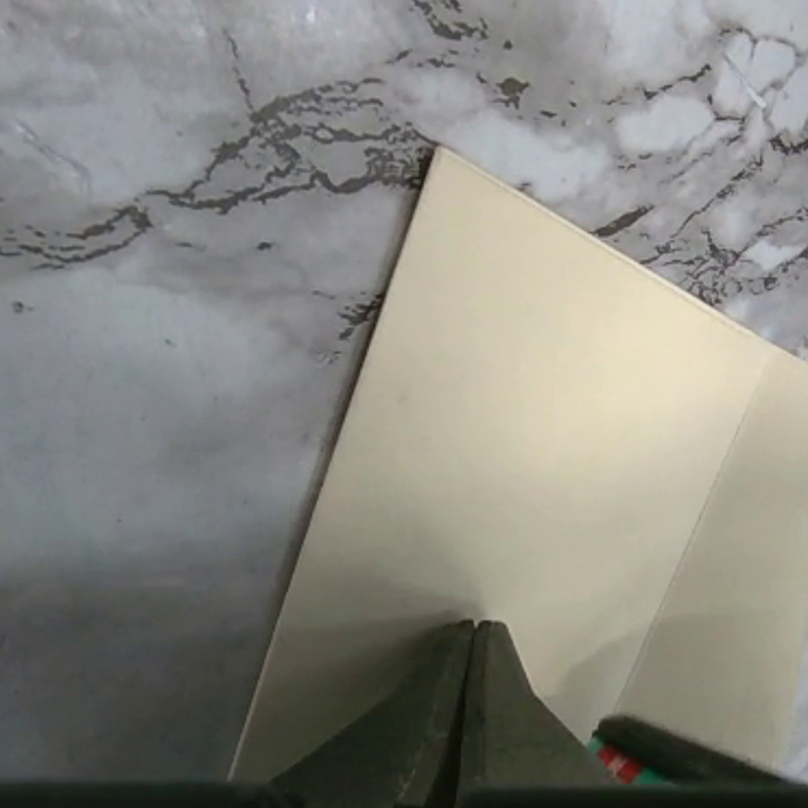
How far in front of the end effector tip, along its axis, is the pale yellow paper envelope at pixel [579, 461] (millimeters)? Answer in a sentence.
The gripper's remaining advance to be level with the pale yellow paper envelope at pixel [579, 461] is 28 millimeters.
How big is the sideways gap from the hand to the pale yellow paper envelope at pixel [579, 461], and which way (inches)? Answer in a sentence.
The sideways correction needed to align the end effector with the pale yellow paper envelope at pixel [579, 461] is 0.8 inches to the right.
